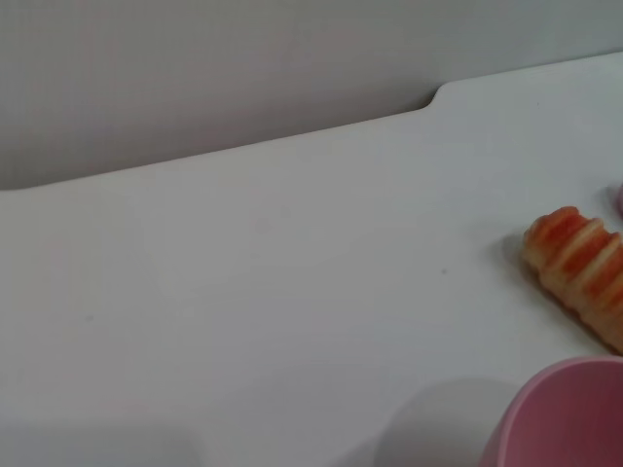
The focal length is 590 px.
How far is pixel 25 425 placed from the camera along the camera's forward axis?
9.18 inches

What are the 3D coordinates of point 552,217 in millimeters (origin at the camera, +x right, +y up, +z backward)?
(153, 11, -369)

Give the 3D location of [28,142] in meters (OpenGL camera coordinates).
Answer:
(-0.147, 0.050, -0.319)

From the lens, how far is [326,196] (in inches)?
14.75

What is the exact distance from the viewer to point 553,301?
0.37 meters

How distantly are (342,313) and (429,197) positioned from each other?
5.05 inches

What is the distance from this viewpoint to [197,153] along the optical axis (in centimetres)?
39.8

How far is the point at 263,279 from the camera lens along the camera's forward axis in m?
0.32

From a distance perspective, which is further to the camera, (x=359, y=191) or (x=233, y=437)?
(x=359, y=191)

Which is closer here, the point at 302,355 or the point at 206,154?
the point at 302,355

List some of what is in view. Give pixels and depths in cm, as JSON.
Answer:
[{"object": "bread", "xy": [579, 273], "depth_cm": 34.6}]

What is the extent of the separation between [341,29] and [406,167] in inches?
4.06

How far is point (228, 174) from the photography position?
362 millimetres

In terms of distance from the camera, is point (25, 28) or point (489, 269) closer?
point (25, 28)

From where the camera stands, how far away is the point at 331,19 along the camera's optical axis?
381mm

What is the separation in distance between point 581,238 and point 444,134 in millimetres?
145

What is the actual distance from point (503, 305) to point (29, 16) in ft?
0.96

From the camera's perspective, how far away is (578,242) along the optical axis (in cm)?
35.1
